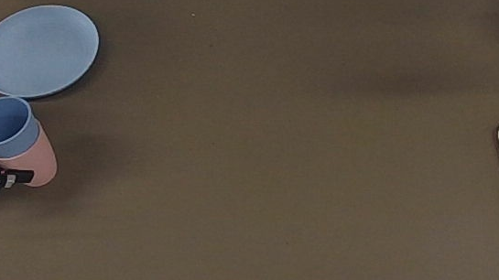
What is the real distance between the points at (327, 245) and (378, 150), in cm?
19.9
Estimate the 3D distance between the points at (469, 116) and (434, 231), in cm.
24.2
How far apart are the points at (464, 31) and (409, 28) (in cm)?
11.2
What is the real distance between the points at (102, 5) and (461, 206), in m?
0.81
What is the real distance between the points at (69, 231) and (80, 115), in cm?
22.0
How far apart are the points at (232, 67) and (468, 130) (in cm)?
45.9
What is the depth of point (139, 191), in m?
0.94
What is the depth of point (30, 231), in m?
0.90
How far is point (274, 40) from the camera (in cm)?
114.2
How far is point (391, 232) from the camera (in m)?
0.91
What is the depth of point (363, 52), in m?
1.13
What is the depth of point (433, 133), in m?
1.02
